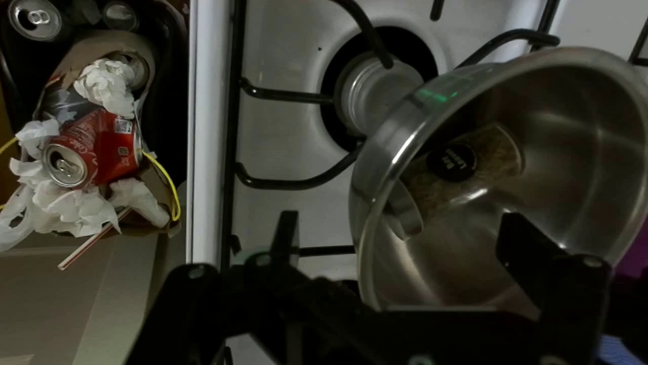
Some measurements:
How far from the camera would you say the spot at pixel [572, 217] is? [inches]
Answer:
approximately 9.6 inches
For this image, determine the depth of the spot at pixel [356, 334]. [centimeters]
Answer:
approximately 7.8 centimeters
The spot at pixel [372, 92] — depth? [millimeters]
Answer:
approximately 266 millimeters
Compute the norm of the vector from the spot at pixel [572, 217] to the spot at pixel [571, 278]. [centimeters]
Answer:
approximately 17.0 centimeters
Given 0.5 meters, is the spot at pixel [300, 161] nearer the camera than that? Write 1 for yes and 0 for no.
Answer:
1
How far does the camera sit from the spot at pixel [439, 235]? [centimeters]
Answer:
approximately 24.9 centimeters
